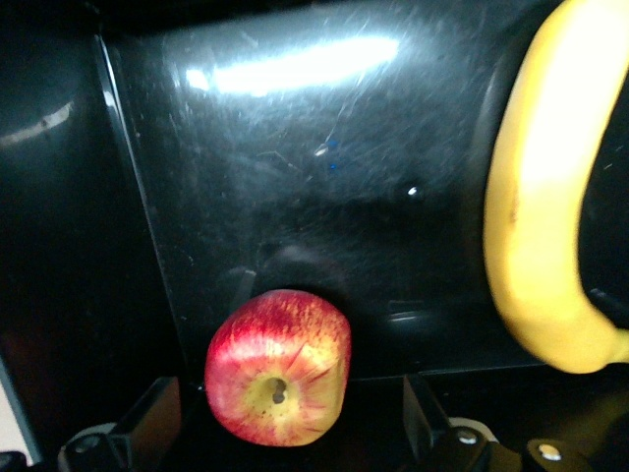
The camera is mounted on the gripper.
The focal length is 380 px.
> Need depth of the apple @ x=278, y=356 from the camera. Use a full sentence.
The apple @ x=278, y=356 lies at roughly 16.2 centimetres from the camera.
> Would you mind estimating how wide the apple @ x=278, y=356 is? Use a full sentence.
A gripper closing on the apple @ x=278, y=356 needs an opening of about 6.5 centimetres.
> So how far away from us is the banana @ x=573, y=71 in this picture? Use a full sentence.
The distance from the camera to the banana @ x=573, y=71 is 15.6 centimetres.
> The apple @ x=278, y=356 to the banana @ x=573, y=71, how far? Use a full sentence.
distance from the apple @ x=278, y=356 to the banana @ x=573, y=71 is roughly 17.1 centimetres
